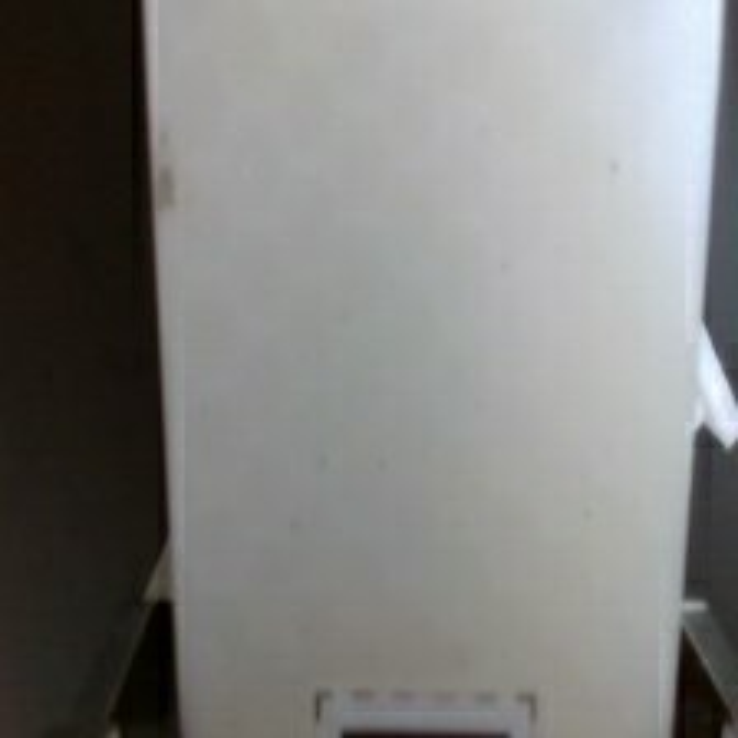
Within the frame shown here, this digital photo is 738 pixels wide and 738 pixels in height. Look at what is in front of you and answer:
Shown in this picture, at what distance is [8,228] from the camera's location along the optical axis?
0.736 ft

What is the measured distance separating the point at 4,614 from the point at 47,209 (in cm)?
12.0

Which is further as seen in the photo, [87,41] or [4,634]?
[4,634]

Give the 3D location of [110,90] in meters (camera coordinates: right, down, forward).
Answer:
(-0.109, -0.063, 0.216)

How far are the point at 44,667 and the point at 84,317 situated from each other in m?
0.108

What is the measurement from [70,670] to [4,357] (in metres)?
0.093

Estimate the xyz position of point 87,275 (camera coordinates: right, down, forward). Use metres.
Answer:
(-0.126, -0.022, 0.229)

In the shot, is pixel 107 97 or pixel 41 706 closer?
pixel 107 97

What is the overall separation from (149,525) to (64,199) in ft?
0.297

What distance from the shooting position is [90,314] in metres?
0.232

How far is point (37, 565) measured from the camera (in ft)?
0.830

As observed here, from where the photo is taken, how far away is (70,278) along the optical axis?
229mm

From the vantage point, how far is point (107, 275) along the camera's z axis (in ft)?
0.750

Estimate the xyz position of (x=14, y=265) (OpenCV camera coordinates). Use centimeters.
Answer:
(-15.7, -2.4, 22.7)

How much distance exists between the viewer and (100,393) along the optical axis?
23.8 cm

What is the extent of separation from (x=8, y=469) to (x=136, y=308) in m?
0.080

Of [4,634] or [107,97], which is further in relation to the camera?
[4,634]

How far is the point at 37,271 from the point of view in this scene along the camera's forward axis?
228mm

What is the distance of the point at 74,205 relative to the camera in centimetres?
22.3

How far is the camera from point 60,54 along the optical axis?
0.213 metres

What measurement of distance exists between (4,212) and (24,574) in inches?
3.93
